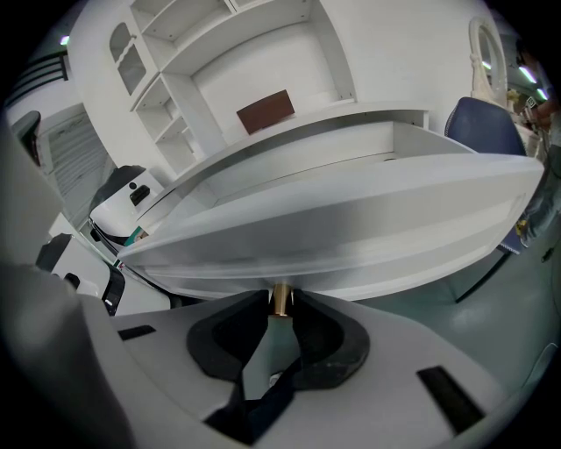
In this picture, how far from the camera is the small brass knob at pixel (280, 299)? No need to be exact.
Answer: 9 centimetres.
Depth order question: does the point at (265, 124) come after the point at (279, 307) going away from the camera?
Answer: Yes.
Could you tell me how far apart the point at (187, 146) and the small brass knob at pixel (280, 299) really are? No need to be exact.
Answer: 104 centimetres.
